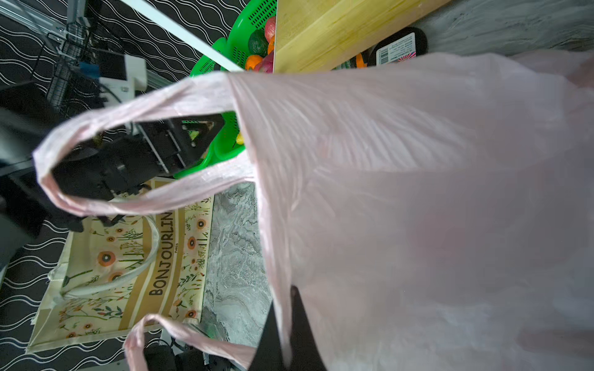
What distance separates the spot at pixel (x=113, y=280) from the camera?
[A] 145.5cm
[B] 39.8cm
[C] 76.1cm
[B] 39.8cm

The spot at pixel (x=222, y=229) closer than 100cm to the lens?
[A] No
[B] Yes
[B] Yes

What distance separates the spot at pixel (x=251, y=39) from the camera?
[A] 238.5cm
[B] 53.6cm
[C] 25.4cm
[D] 113.1cm
[B] 53.6cm

How far is the spot at pixel (x=211, y=250) located from the spot at pixel (x=251, y=39)?
[A] 54.3cm
[B] 122.6cm
[C] 81.6cm
[A] 54.3cm

